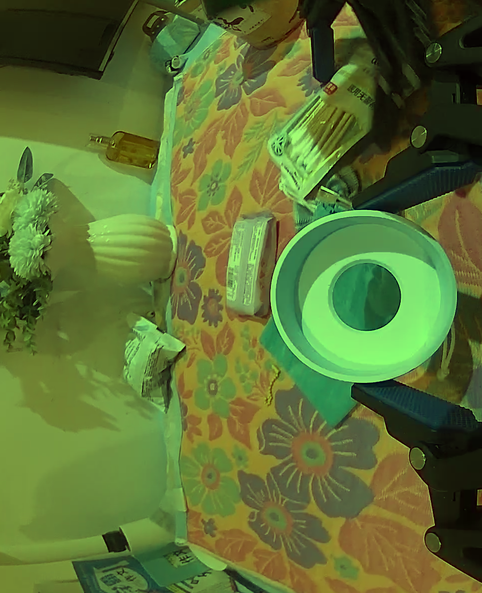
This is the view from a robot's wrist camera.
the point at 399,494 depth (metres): 0.15
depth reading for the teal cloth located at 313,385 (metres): 0.21
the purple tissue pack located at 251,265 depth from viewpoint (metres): 0.25
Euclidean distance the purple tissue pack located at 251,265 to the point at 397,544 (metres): 0.24
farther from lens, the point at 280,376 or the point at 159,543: point at 159,543
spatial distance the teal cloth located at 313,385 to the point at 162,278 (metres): 0.30
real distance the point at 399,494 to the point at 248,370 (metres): 0.17
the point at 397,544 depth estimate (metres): 0.14
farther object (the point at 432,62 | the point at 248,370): point at 248,370
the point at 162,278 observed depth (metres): 0.44
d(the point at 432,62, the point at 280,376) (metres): 0.23
